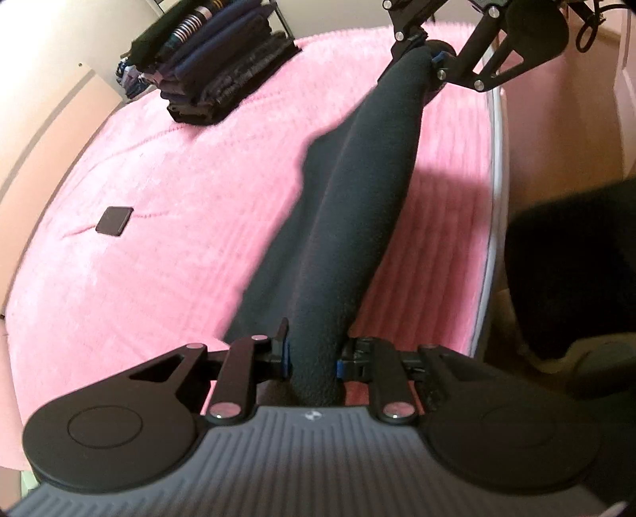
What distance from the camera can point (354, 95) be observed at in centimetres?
46.9

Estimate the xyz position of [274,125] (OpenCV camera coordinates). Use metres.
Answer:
(-0.074, -0.248, 0.518)

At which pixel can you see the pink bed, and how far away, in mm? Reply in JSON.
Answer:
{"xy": [179, 207], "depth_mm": 518}

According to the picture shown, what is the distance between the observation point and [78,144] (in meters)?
1.249

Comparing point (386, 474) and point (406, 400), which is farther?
point (406, 400)

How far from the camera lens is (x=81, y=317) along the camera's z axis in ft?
1.695

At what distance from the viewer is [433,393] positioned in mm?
73

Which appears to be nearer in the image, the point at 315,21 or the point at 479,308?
the point at 479,308

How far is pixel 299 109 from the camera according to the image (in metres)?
0.512

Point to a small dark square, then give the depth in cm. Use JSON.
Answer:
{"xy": [114, 222], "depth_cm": 62.0}

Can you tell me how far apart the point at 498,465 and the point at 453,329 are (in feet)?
0.771

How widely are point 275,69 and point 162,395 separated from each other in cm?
78.2

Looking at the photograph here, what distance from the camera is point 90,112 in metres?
1.251

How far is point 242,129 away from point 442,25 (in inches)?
22.40

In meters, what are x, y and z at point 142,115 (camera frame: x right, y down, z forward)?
(-0.716, -0.589, 0.983)

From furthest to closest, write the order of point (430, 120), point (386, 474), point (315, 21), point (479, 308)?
point (315, 21) > point (430, 120) > point (479, 308) > point (386, 474)

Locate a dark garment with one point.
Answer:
(357, 191)

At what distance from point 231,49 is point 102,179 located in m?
0.661

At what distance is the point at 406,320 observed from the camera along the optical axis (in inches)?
10.69

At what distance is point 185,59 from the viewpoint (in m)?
0.504
